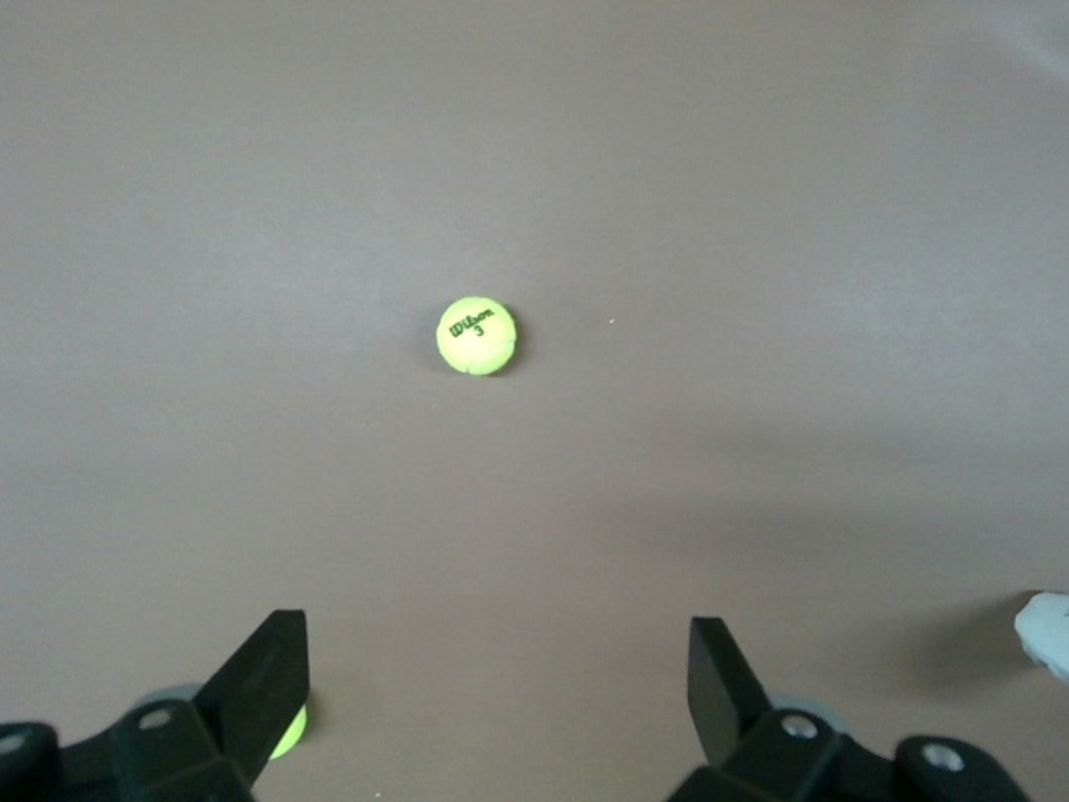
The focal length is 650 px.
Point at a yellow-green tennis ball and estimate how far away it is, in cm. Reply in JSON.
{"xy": [476, 329], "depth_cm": 54.7}
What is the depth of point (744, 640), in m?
0.623
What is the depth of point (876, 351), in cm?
59.5
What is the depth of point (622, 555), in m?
0.621
